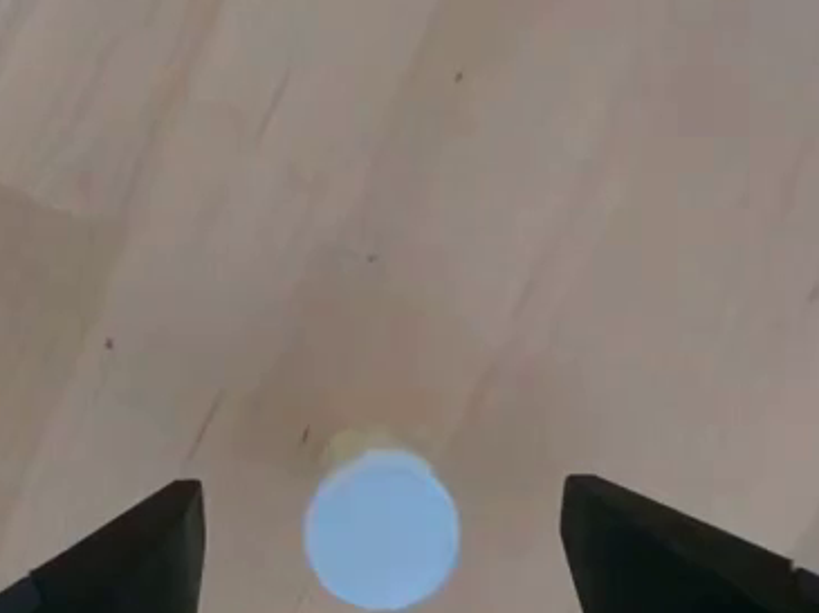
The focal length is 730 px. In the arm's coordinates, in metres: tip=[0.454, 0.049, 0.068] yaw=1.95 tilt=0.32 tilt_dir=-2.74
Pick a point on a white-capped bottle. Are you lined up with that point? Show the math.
White-capped bottle: pixel (382, 528)
Going straight down, the gripper lands at: (376, 493)
Error right in the picture: about 0.002 m
Error up in the picture: about -0.006 m
Picture right, in the arm's axes = (cos(yaw), sin(yaw)) = (cos(1.95), sin(1.95)) = (-0.370, 0.929)
Picture up, in the arm's axes = (-sin(yaw), cos(yaw)) = (-0.929, -0.370)
Move = error right * picture right + error up * picture up = 0.002 * (-0.370, 0.929) + (-0.006) * (-0.929, -0.370) = (0.005, 0.004) m
Target = tip + move = (0.454, 0.049) + (0.005, 0.004) = (0.459, 0.053) m
Distance to move = sqrt(0.005^2 + 0.004^2) = 0.006 m
Lined up (within 0.02 m)? 0.006 < 0.02, so yes
